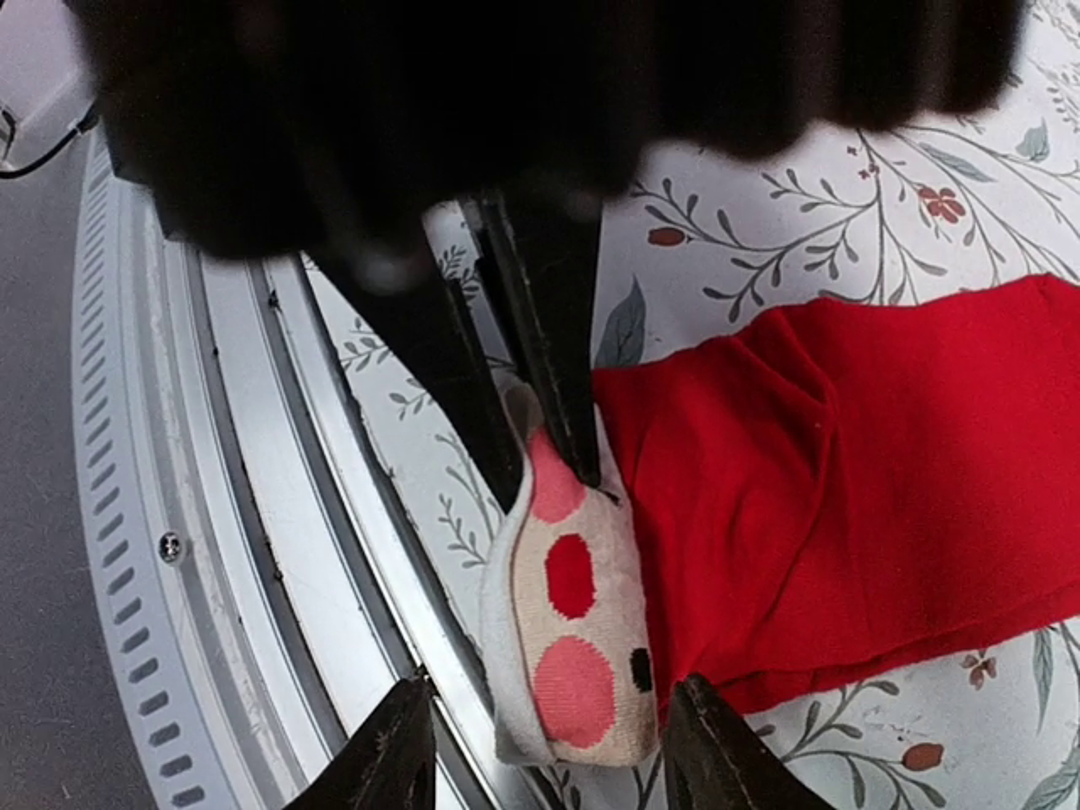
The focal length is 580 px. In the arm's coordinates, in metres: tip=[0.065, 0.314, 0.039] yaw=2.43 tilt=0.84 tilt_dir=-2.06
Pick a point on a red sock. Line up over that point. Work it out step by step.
Red sock: at (853, 476)
Spot straight below the gripper: (550, 695)
Error right in the picture ~ 0.064 m
Error up in the picture ~ 0.039 m
Picture right, in the arm's axes = (cos(yaw), sin(yaw)) = (cos(2.43), sin(2.43)) = (-0.757, 0.653)
Picture up, in the arm's axes = (-sin(yaw), cos(yaw)) = (-0.653, -0.757)
Move = error right * picture right + error up * picture up = 0.064 * (-0.757, 0.653) + 0.039 * (-0.653, -0.757) = (-0.074, 0.012) m
Goal = tip + move = (0.065, 0.314) + (-0.074, 0.012) = (-0.009, 0.326) m
Distance to move = sqrt((-0.074)**2 + 0.012**2) = 0.075 m
Lined up before the move (within 0.02 m)? 0.075 >= 0.02, so no
